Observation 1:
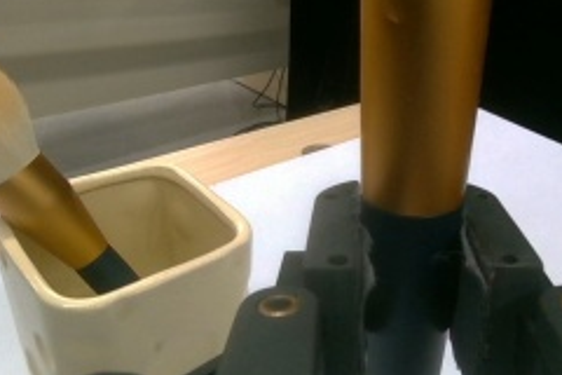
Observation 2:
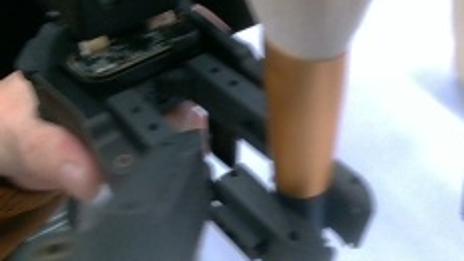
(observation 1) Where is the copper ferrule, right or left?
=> left
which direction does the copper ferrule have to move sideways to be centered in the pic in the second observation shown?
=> left
